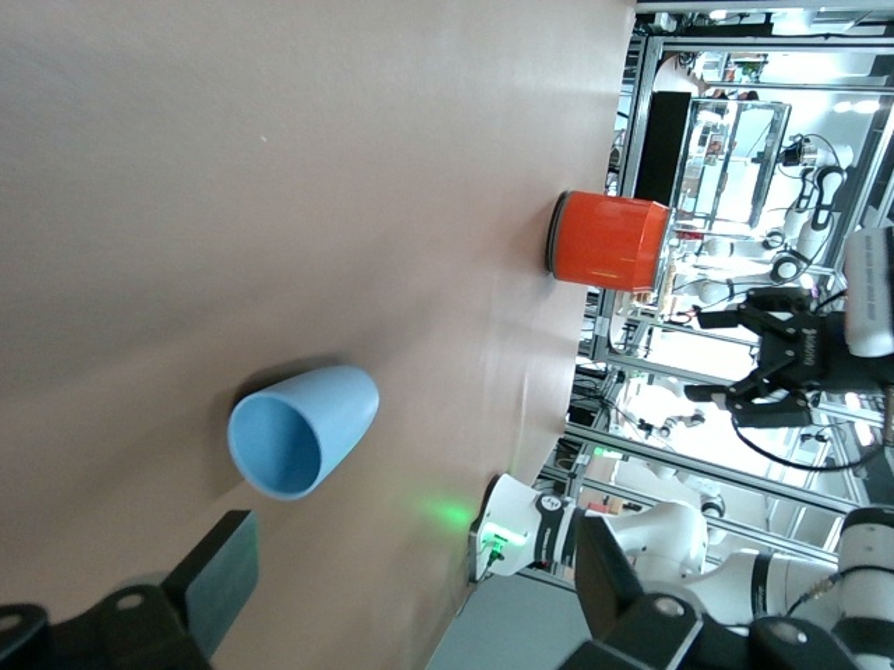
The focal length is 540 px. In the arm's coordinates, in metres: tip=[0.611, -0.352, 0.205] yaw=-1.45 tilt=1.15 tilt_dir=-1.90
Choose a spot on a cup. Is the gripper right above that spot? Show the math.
Cup: pixel (301, 440)
Going straight down, the gripper lands at: (12, 384)
Error right in the picture ≈ 0.147 m
Error up in the picture ≈ -0.134 m
Picture right, in the arm's axes = (cos(yaw), sin(yaw)) = (cos(-1.45), sin(-1.45)) = (0.121, -0.993)
Picture up, in the arm's axes = (-sin(yaw), cos(yaw)) = (0.993, 0.121)
Move = error right × picture right + error up × picture up = 0.147 × (0.121, -0.993) + (-0.134) × (0.993, 0.121) = (-0.115, -0.162) m
Goal = tip + move = (0.611, -0.352) + (-0.115, -0.162) = (0.496, -0.514) m
Distance to move = √((-0.115)² + (-0.162)²) = 0.199 m
Lined up (within 0.02 m)? 0.199 ≥ 0.02, so no
